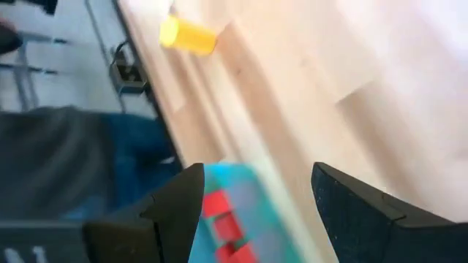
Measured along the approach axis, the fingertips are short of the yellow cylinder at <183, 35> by 0.191 metres.
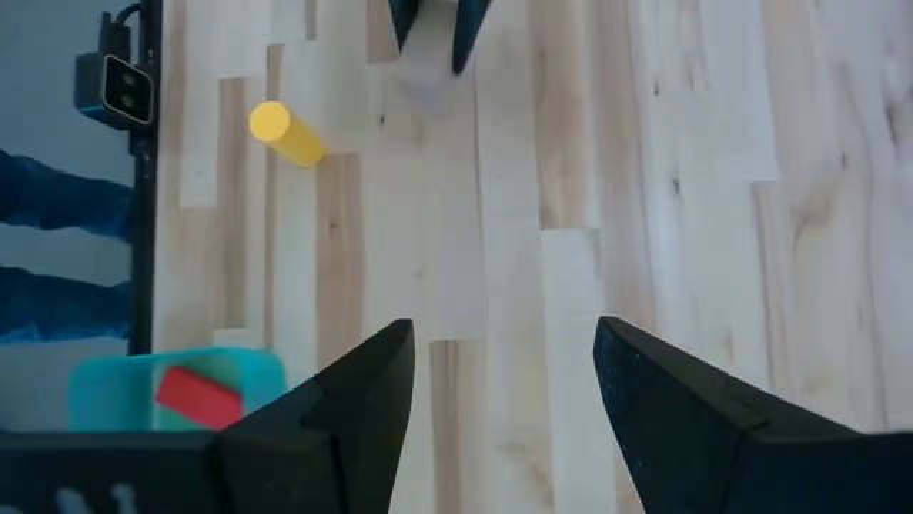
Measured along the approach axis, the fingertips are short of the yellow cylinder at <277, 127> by 0.234 metres.
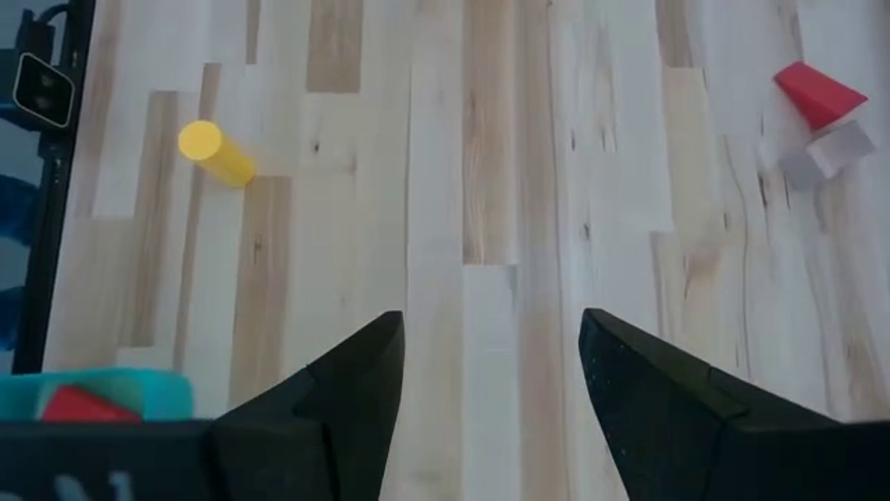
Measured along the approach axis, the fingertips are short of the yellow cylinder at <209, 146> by 0.219 metres.
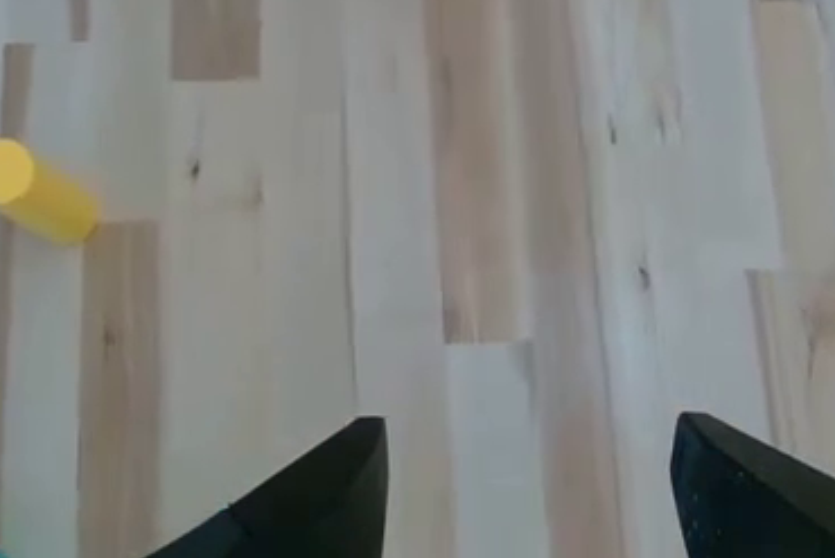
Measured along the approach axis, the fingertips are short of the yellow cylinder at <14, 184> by 0.211 metres.
